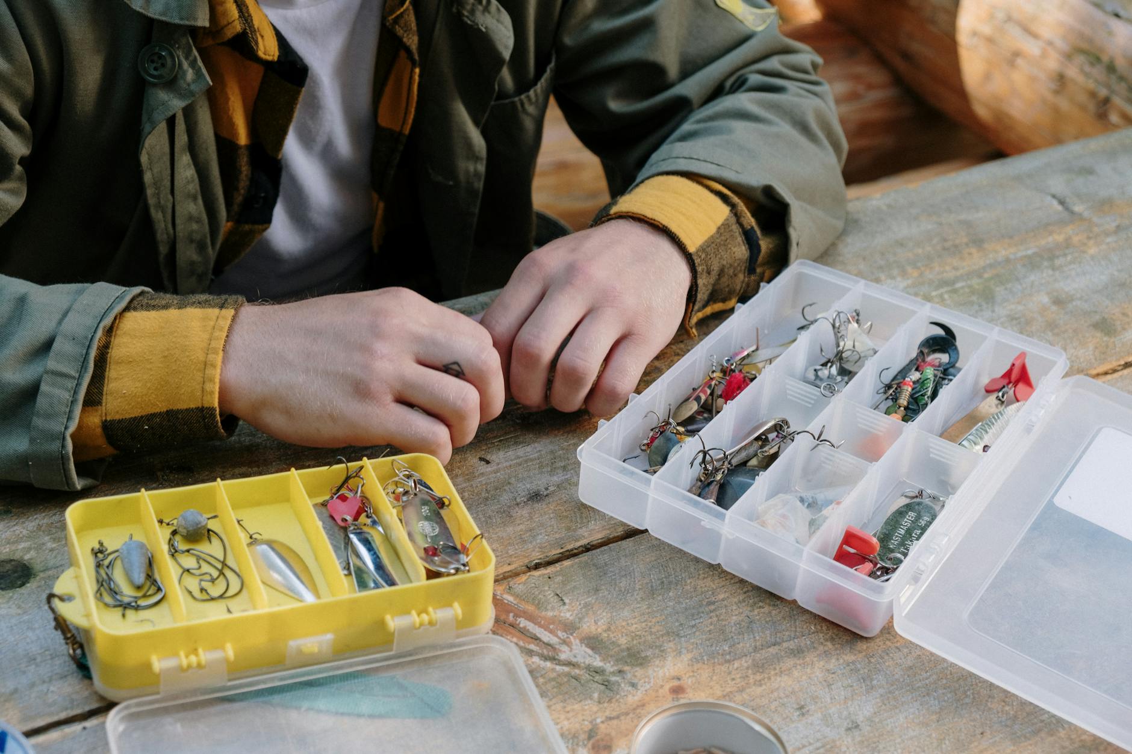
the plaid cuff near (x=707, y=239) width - 9.0 cm.
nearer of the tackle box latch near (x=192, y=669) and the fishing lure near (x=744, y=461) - The tackle box latch.
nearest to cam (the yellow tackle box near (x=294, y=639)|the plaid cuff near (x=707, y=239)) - The yellow tackle box.
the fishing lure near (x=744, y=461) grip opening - 2.0 cm.
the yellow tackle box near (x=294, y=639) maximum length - 20.2 cm.
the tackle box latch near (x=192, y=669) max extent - 3.3 cm.
